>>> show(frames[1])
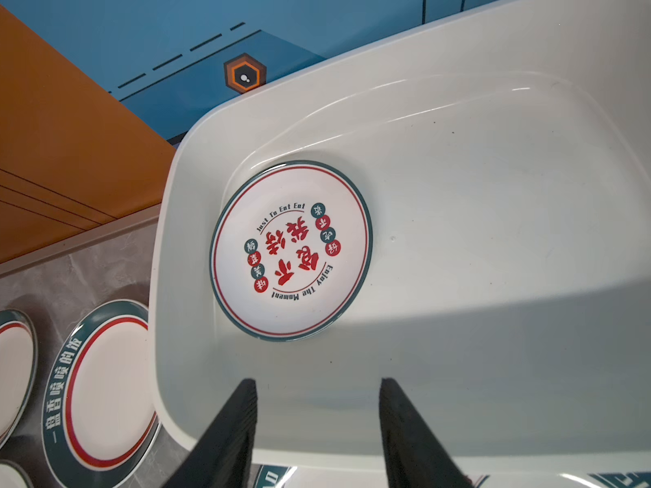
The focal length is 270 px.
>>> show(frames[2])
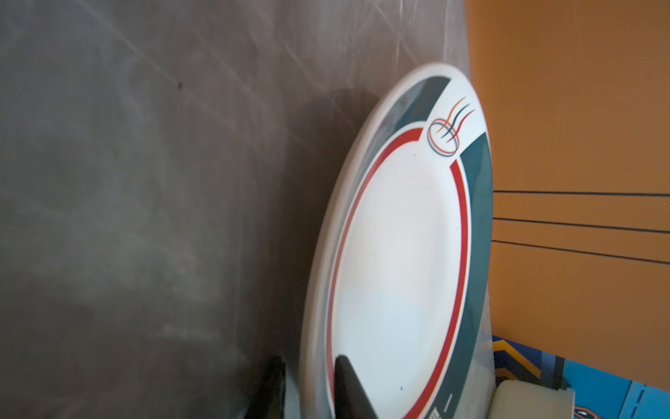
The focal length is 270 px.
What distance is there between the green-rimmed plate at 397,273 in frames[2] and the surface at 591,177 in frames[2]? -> 24.8 cm
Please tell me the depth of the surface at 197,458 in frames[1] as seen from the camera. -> 6.2 cm
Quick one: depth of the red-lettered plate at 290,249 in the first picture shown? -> 31.8 cm
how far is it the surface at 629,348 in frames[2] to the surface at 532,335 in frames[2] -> 9.6 cm
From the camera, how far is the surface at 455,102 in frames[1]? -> 31.3 cm
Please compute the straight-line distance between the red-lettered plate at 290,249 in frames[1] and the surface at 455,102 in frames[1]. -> 24.6 cm
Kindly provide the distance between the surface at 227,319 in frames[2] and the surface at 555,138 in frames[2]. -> 31.8 cm
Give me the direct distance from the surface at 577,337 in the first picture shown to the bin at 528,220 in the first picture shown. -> 10.0 cm
